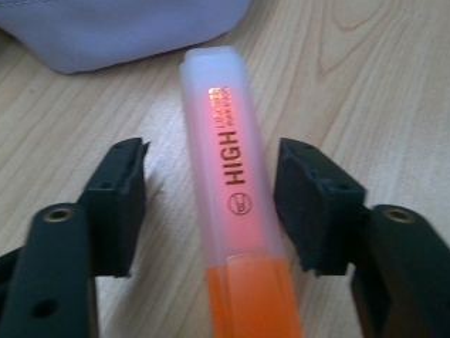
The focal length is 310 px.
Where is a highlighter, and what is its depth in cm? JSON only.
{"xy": [250, 291], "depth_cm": 8.5}
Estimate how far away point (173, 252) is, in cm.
10.3
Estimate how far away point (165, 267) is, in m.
0.10
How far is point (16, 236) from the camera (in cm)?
10.6
